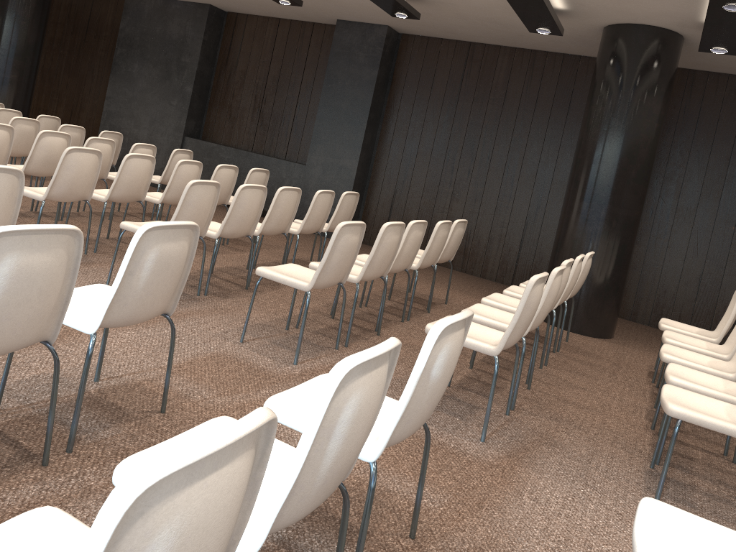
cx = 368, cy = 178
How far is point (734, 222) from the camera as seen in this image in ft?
24.1

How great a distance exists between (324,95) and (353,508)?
24.1 feet

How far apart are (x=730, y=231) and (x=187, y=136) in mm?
7994

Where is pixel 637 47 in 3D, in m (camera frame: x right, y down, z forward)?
(2.67, -1.30, 6.24)

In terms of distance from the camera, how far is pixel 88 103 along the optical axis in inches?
469

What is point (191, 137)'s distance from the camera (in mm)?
10549

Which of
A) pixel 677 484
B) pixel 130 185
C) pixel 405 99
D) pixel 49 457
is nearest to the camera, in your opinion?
pixel 49 457

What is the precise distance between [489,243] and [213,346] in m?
5.42

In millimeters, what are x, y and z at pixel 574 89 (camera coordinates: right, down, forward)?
(2681, -1158, 8174)

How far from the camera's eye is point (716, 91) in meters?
7.48

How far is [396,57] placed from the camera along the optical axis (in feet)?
30.5

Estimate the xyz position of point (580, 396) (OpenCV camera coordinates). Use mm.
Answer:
(1468, 1505, 4355)

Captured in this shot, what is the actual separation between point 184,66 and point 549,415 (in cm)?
848

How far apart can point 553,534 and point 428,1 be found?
577 cm

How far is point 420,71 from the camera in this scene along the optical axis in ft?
29.8

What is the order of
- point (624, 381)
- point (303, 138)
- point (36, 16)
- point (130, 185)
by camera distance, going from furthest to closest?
point (36, 16)
point (303, 138)
point (130, 185)
point (624, 381)

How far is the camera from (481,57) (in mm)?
8727

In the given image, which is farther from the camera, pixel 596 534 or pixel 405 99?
pixel 405 99

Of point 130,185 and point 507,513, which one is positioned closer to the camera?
point 507,513

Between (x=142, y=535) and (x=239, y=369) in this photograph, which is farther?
(x=239, y=369)

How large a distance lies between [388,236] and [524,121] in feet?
15.2

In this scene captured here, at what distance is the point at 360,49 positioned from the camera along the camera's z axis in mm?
9082

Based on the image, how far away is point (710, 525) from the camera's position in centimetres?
186
